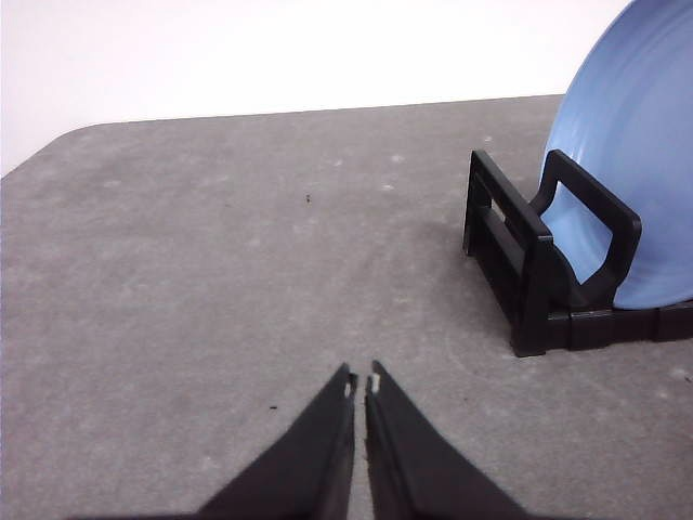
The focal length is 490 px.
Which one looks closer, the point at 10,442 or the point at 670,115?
the point at 10,442

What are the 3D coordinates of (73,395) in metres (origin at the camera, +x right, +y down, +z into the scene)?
(-0.172, 0.082, 0.296)

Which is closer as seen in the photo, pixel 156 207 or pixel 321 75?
pixel 156 207

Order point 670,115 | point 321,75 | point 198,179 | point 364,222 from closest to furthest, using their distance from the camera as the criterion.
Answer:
point 670,115, point 364,222, point 198,179, point 321,75

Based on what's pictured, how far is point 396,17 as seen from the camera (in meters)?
0.67

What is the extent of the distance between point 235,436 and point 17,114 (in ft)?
2.32

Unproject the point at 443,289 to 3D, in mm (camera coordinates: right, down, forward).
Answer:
(62, 23, 365)

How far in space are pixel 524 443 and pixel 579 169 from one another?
178 millimetres

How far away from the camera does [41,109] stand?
2.383 ft

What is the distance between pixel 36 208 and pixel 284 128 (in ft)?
1.05

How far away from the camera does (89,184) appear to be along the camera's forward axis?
1.844ft

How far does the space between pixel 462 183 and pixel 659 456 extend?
32.5 centimetres

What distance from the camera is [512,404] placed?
0.27 metres

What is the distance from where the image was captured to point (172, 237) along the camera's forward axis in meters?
0.45

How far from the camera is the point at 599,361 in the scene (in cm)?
29.8

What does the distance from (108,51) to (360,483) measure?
2.286 feet

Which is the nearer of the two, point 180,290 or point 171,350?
point 171,350

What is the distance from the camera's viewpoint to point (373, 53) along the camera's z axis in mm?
698

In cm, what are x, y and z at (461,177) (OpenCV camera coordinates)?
(10.8, -8.8, 52.5)

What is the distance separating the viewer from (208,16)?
0.67 meters

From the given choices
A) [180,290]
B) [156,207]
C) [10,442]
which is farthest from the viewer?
[156,207]

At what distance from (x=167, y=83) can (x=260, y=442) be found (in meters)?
0.62

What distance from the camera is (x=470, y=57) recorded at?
70.1 cm
